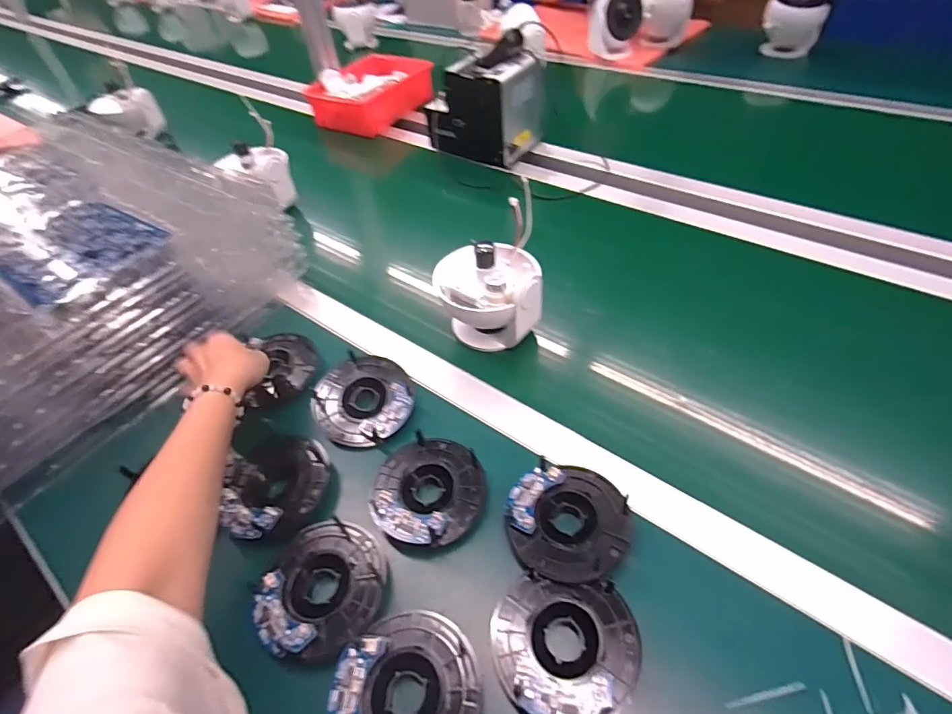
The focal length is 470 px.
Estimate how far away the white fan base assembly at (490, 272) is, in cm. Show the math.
Edge pixels: (523, 178), (477, 350)
Actual size ~ 20.5 cm
Apparent size = sqrt((523 - 477)**2 + (350 - 178)**2) = 178 px
Depth = focal length * actual size / apparent size = 470 * 20.5 / 178 = 54.1 cm
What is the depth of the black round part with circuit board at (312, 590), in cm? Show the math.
Edge pixels: (372, 533), (271, 655)
Actual size ~ 12.5 cm
Apparent size = sqrt((372 - 271)**2 + (655 - 533)**2) = 158 px
Depth = focal length * actual size / apparent size = 470 * 12.5 / 158 = 37.2 cm
